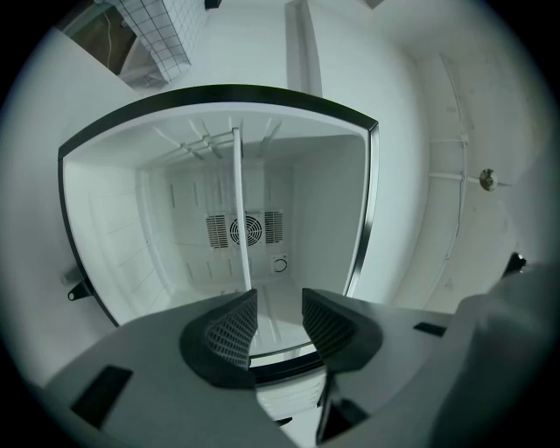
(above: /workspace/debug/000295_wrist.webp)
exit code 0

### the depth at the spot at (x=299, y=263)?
Approx. 35 centimetres.

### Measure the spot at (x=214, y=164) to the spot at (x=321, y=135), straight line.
Approx. 24 centimetres.

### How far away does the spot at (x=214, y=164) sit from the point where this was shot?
Approx. 27 centimetres.

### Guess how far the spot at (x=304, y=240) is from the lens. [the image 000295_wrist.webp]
Approx. 31 centimetres.

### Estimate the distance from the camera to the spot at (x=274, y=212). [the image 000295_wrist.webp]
Approx. 34 centimetres.

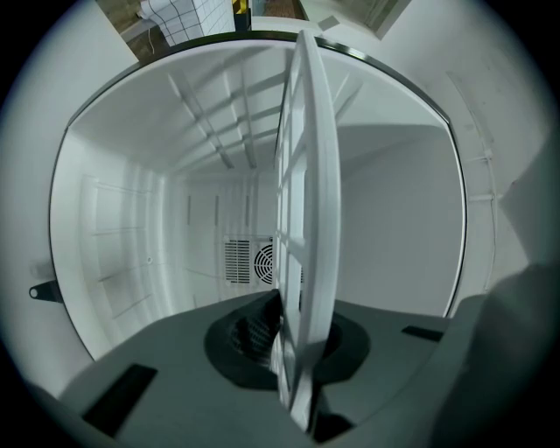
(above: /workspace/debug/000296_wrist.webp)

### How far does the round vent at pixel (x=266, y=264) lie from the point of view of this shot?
Approx. 24 centimetres.

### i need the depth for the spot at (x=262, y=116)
Approx. 10 centimetres.

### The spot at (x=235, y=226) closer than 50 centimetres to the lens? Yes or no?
Yes.

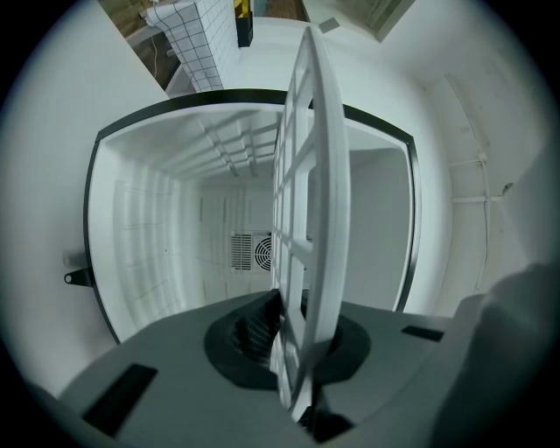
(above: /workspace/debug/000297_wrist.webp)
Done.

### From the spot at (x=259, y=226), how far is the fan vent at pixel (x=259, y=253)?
Approx. 6 centimetres.

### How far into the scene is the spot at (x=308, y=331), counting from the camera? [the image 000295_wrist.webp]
Approx. 8 centimetres.

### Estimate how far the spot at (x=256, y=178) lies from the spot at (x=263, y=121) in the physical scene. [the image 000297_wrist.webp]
Approx. 18 centimetres.

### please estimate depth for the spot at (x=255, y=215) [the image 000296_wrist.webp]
Approx. 24 centimetres.

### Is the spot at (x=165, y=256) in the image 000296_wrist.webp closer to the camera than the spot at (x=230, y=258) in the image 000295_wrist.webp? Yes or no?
Yes.

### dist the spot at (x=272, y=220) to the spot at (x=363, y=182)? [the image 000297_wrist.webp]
Approx. 20 centimetres.

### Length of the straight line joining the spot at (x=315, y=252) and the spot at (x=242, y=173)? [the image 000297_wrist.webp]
Approx. 26 centimetres.

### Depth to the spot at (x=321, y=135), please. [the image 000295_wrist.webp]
Approx. 15 centimetres.

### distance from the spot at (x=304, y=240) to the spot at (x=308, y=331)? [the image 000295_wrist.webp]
Approx. 23 centimetres.

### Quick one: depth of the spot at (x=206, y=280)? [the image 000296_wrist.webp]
Approx. 24 centimetres.

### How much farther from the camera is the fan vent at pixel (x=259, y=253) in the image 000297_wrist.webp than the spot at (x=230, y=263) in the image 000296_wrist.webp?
6 centimetres.

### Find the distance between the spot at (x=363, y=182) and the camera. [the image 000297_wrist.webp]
Approx. 19 centimetres.

